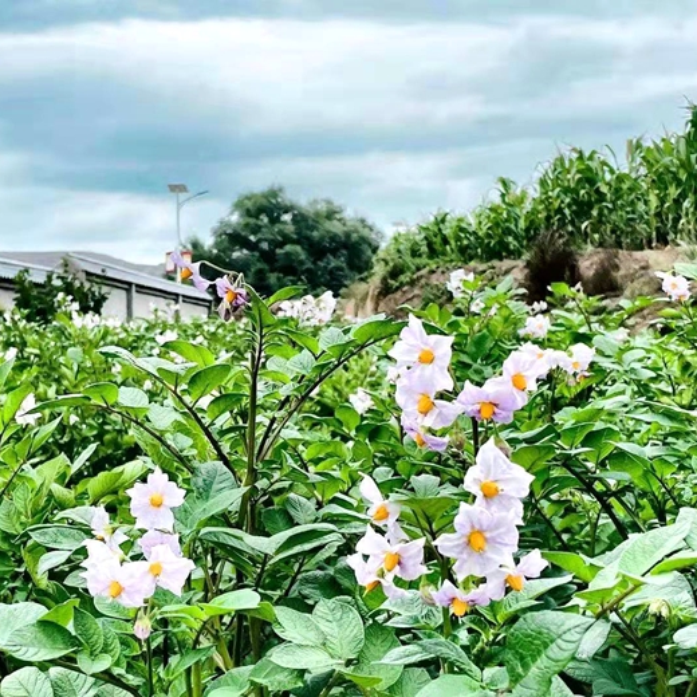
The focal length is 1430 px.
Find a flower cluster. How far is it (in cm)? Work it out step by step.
Pixel: (464, 544)
Edge pixels: (351, 568), (520, 520)
Size in the image = √((520 - 351)² + (568 - 520)²) = 176 px
Physical size ≈ 7.7 cm
Distance = focal length × physical size / size in the image = 1430 × 7.7 / 176 = 62.6 cm
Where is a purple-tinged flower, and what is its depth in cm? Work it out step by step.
Pixel: (479, 540)
Edge pixels: (444, 555), (516, 526)
Size in the image = √((516 - 444)² + (555 - 526)²) = 78 px
Physical size ≈ 3.4 cm
Distance = focal length × physical size / size in the image = 1430 × 3.4 / 78 = 62.3 cm
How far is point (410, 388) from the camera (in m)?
0.638
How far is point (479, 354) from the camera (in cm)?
73.3
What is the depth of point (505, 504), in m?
0.625
